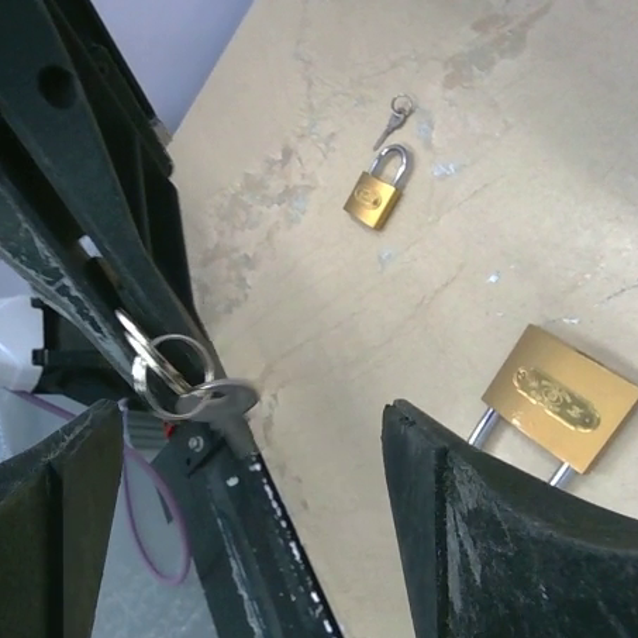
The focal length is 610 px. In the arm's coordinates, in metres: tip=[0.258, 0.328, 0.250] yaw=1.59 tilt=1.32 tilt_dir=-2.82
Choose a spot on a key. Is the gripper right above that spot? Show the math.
Key: pixel (403, 104)
Going straight down, the gripper lands at: (616, 468)
Error right in the image ≈ -0.097 m
Error up in the image ≈ 0.262 m
Image right, in the arm's axes = (cos(yaw), sin(yaw)) = (cos(1.59), sin(1.59)) = (-0.019, 1.000)
Image up, in the arm's axes = (-sin(yaw), cos(yaw)) = (-1.000, -0.019)
Move = error right × image right + error up × image up = -0.097 × (-0.019, 1.000) + 0.262 × (-1.000, -0.019) = (-0.260, -0.102) m
Target = tip + move = (0.258, 0.328) + (-0.260, -0.102) = (-0.002, 0.226) m
Distance to move = √((-0.260)² + (-0.102)²) = 0.279 m
Lined up (within 0.02 m)? 0.279 ≥ 0.02, so no
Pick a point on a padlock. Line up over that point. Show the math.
Padlock: pixel (373, 196)
Going straight down, the gripper lands at: (616, 468)
Error right in the image ≈ -0.121 m
Error up in the image ≈ 0.196 m
Image right, in the arm's axes = (cos(yaw), sin(yaw)) = (cos(1.59), sin(1.59)) = (-0.019, 1.000)
Image up, in the arm's axes = (-sin(yaw), cos(yaw)) = (-1.000, -0.019)
Move = error right × image right + error up × image up = -0.121 × (-0.019, 1.000) + 0.196 × (-1.000, -0.019) = (-0.194, -0.125) m
Target = tip + move = (0.258, 0.328) + (-0.194, -0.125) = (0.064, 0.203) m
Distance to move = √((-0.194)² + (-0.125)²) = 0.231 m
Lined up already (within 0.02 m)? 0.231 ≥ 0.02, so no
